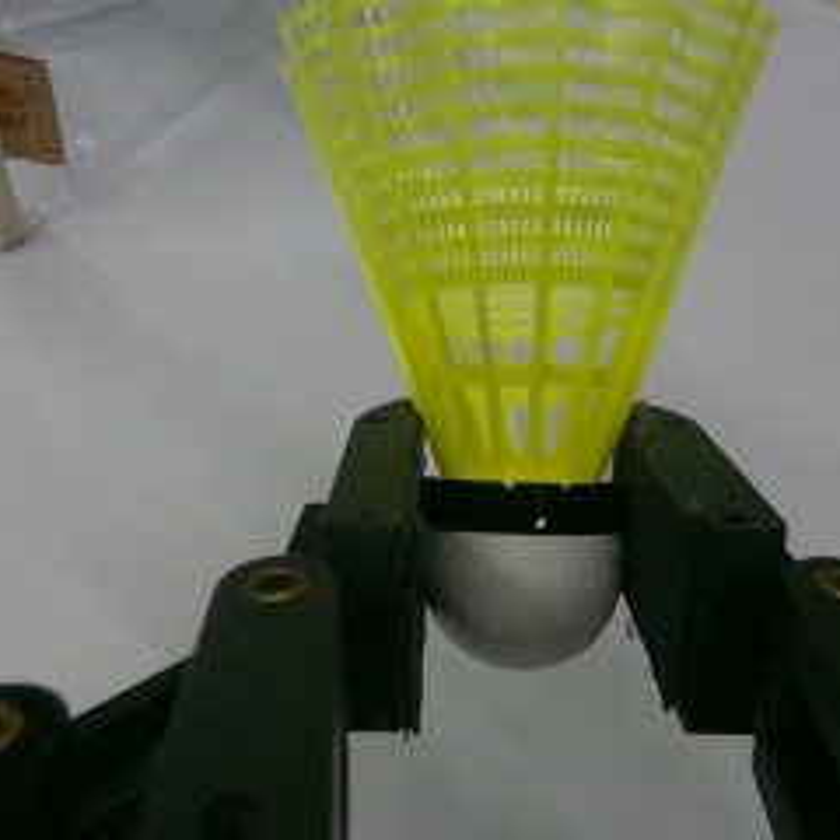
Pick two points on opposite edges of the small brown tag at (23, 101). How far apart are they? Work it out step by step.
Physical size ≈ 3.0 cm
Opposite edges: (11, 53), (38, 162)
Size in pixels = √((38 − 11)² + (162 − 53)²) = 112 px
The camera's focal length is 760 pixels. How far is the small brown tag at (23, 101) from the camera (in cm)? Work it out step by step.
Distance = focal length × physical size ÷ size in pixels = 760 × 3.0 ÷ 112 = 20.4 cm
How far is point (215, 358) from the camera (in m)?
0.217
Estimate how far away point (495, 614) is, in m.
0.084
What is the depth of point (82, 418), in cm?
20.6
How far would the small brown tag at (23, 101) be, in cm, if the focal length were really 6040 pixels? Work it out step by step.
Distance = focal length × physical size ÷ size in pixels = 6040 × 3.0 ÷ 112 = 161.8 cm
